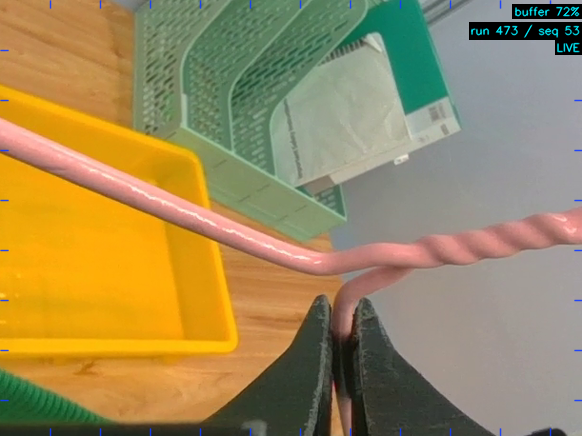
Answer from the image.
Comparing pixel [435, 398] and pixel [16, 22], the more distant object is pixel [16, 22].
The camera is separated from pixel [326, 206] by 0.908 m.
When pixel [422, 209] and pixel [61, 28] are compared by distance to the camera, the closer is pixel [61, 28].
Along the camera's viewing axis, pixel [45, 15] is 0.753 m out.
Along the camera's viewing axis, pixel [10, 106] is 0.587 m out.
